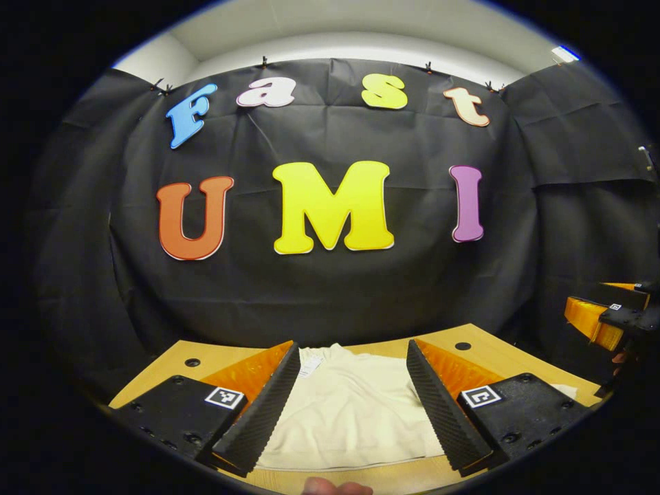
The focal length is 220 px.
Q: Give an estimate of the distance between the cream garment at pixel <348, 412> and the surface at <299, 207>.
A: roughly 56 cm
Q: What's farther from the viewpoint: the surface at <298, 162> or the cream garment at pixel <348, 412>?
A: The surface at <298, 162> is the farther one.
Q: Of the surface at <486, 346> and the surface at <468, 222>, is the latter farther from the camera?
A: Yes.
